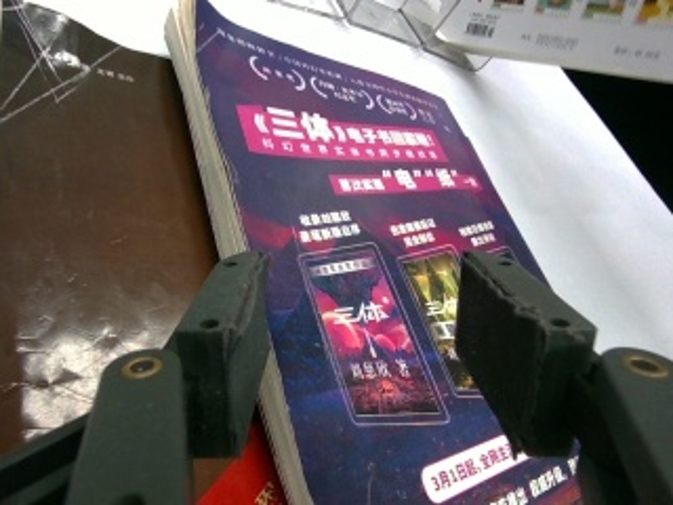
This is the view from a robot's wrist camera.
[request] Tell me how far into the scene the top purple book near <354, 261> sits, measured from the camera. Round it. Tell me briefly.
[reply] 17 centimetres.
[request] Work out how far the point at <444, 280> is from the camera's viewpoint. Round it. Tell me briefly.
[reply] That's 19 centimetres.
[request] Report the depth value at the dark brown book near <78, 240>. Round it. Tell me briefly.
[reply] 14 centimetres or so.
